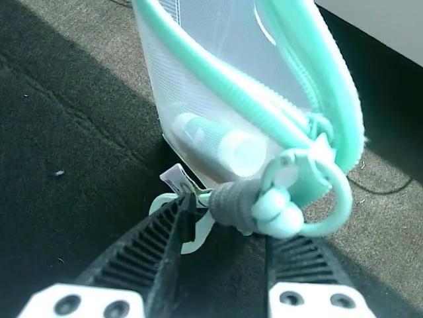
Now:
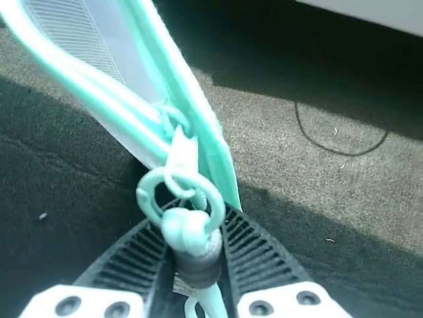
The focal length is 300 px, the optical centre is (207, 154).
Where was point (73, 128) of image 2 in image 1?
[108, 94]
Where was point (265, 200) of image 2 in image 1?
hidden
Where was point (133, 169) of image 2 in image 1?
[158, 151]
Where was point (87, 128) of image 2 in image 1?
[122, 98]
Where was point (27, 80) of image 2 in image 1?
[72, 34]
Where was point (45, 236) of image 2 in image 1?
[57, 193]
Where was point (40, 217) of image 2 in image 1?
[56, 173]
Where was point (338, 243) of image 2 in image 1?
hidden
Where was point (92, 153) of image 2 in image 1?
[122, 124]
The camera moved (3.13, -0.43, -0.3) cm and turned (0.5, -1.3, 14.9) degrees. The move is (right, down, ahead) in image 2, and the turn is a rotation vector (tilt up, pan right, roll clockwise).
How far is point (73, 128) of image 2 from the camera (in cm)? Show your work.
Match in image 1: (108, 94)
Lens distortion: small
Without the rotation = (108, 94) rotated by (-0.5, 1.3, -14.9) degrees = (104, 123)
Disparity in x = 104 − 73 = 31 px
Pixels from centre = 104 − 207 = -103 px
Depth = (focal length × move right − pixels from centre × move ahead) / disparity = (300 × 3.13 − (-103) × (-0.3)) / 31 = (939 − 30.9) / 31 = 908.1 / 31 = 29.3 cm
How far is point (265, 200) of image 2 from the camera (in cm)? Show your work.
Match in image 1: hidden, so can't triangulate
Estimated depth ≈ 27.4 cm
